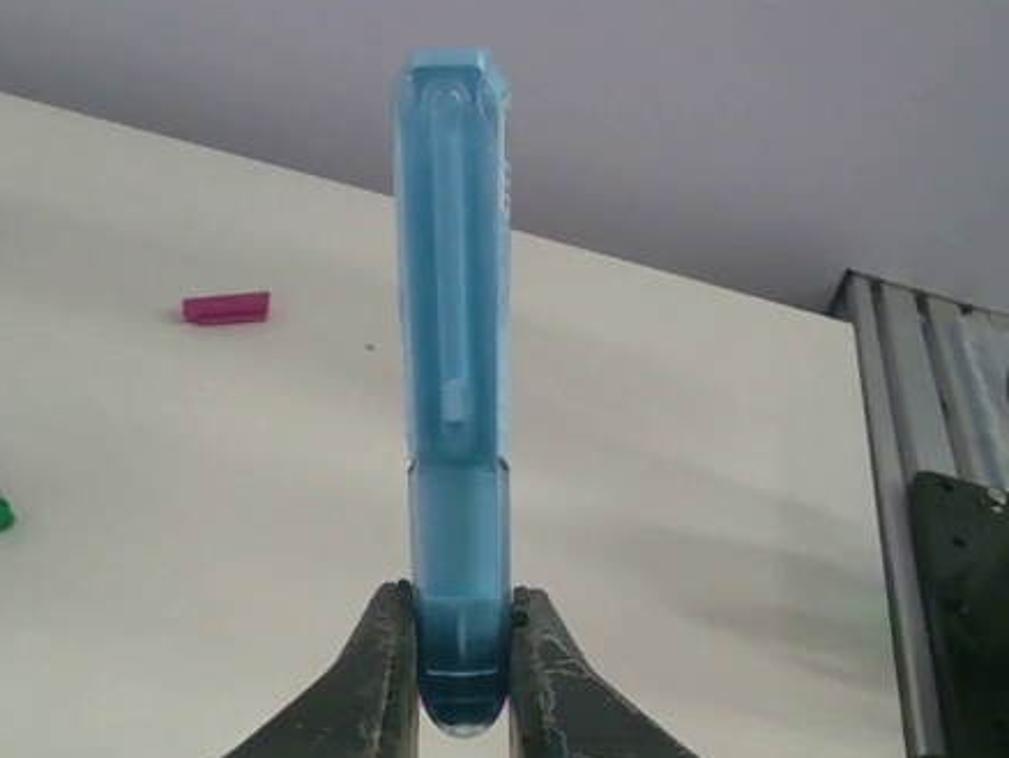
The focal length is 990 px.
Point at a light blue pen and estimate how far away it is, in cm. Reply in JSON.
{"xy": [450, 95], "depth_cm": 10.1}
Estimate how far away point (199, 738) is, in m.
0.303
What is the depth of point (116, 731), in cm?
29.9
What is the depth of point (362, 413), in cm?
43.8
